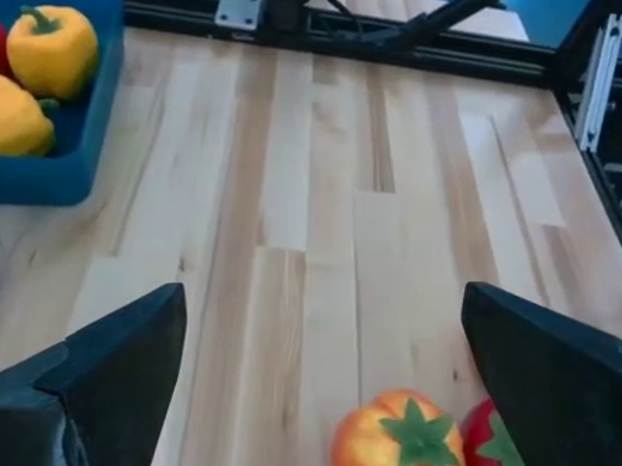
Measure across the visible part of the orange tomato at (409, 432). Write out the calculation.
True size ~ 7.3 cm
Endpoints: (335, 432), (459, 432)
Apparent size = 459 - 335 = 124 px
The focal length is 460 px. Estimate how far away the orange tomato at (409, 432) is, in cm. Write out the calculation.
Distance = focal length * true size / apparent size = 460 * 7.3 / 124 = 27.1 cm
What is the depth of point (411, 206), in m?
0.45
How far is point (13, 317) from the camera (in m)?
0.33
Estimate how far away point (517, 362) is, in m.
0.09
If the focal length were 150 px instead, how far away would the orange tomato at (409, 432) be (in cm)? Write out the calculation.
Distance = focal length * true size / apparent size = 150 * 7.3 / 124 = 8.8 cm
